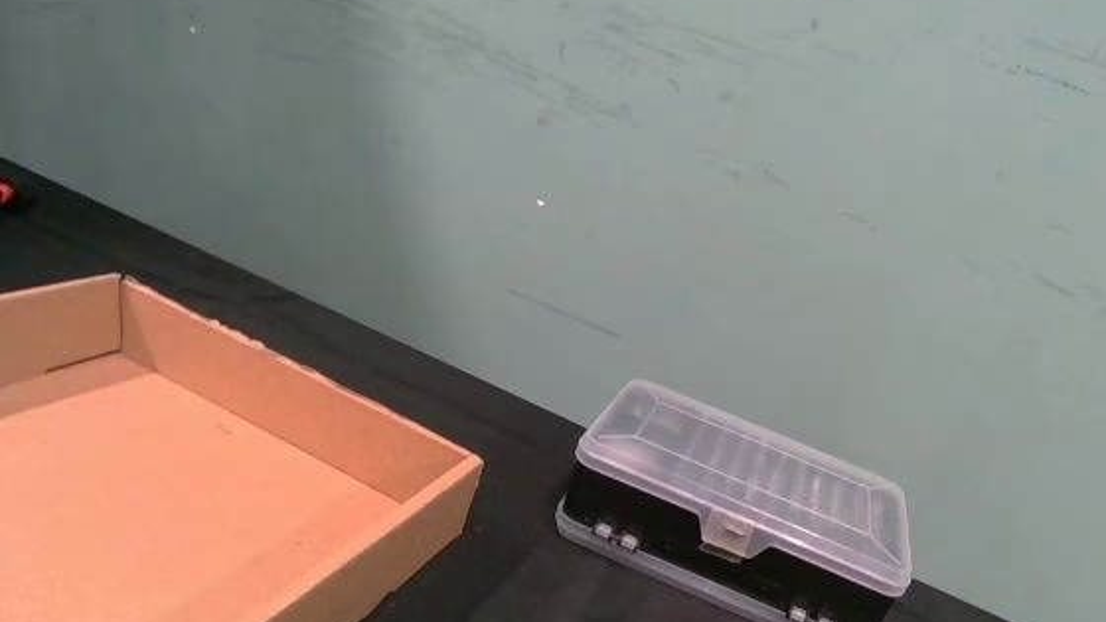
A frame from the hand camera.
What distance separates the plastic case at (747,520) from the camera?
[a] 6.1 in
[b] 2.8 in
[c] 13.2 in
c
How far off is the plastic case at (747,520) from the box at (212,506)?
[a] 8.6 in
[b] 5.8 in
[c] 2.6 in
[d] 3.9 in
a
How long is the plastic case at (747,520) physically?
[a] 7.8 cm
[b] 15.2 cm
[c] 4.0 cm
b
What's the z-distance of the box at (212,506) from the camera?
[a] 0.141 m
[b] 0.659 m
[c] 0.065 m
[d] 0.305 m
d
